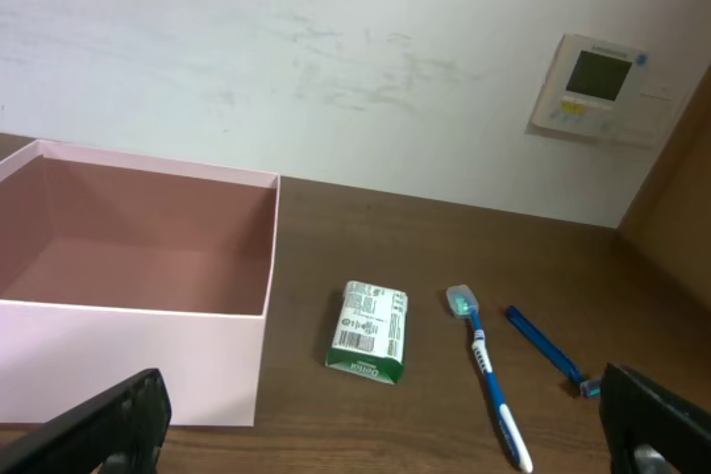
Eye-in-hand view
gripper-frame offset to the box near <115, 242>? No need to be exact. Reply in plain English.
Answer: The gripper should go 24 centimetres to the left, 10 centimetres down and 28 centimetres forward.
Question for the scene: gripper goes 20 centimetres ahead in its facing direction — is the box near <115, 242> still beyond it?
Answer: Yep
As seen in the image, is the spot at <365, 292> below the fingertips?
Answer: Nope.
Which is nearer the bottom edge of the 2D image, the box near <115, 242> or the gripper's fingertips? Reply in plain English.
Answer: The gripper's fingertips are nearer the bottom of the 2D image than the box near <115, 242>.
